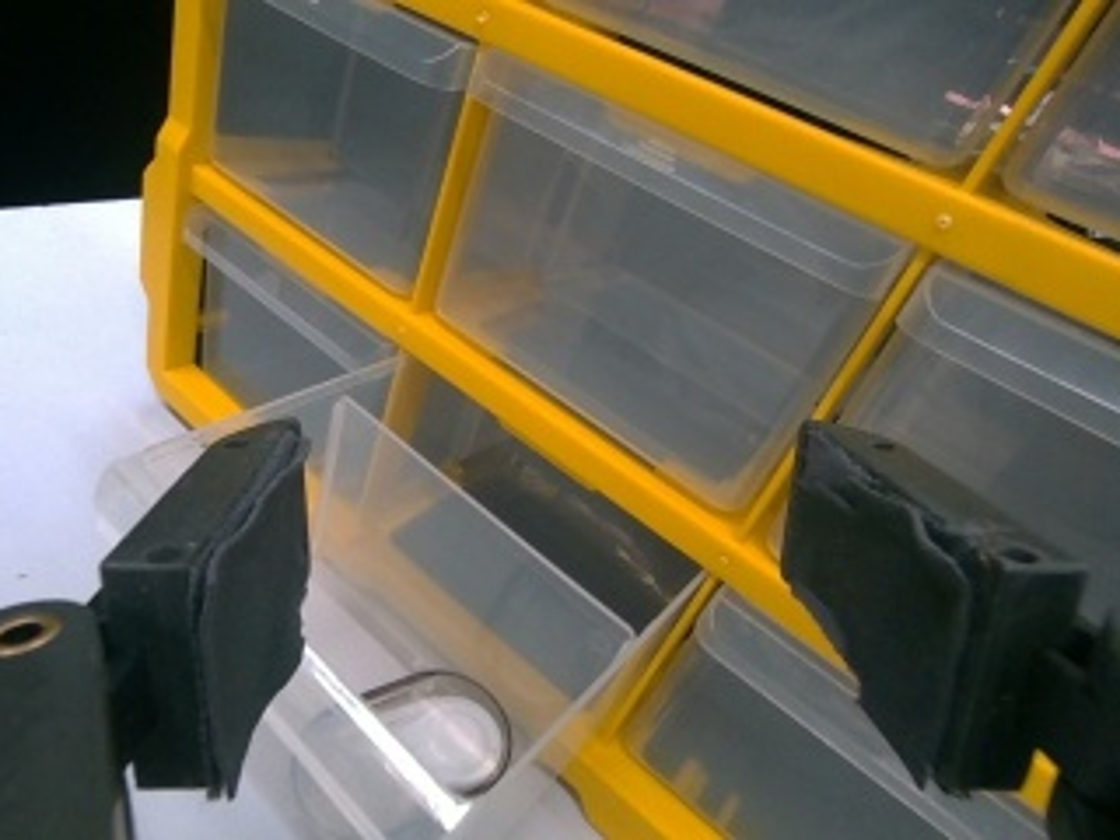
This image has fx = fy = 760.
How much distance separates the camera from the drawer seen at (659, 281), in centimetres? About 19.5 cm.
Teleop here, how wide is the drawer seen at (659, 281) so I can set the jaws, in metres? 0.079 m or so.
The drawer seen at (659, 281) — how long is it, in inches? 4.4 in, roughly.
